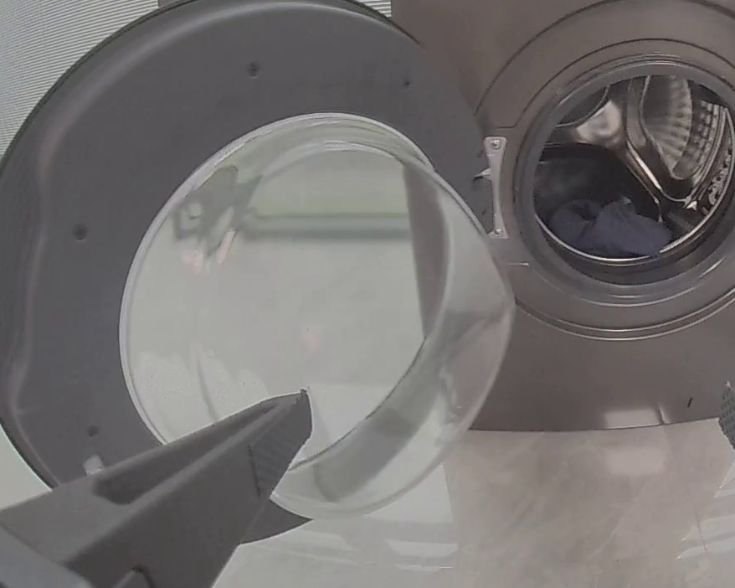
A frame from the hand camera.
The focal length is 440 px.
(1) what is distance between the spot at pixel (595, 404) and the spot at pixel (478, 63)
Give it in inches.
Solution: My estimate is 22.0 in.
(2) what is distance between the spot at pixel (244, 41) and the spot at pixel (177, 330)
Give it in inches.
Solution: My estimate is 6.9 in.
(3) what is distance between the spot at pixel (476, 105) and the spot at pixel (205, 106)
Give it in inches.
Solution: My estimate is 11.9 in.
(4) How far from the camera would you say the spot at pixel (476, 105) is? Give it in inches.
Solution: It's roughly 16.8 in from the lens.
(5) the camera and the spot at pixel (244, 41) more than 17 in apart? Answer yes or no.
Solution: No.
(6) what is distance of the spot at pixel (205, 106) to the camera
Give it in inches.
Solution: Around 9.2 in.
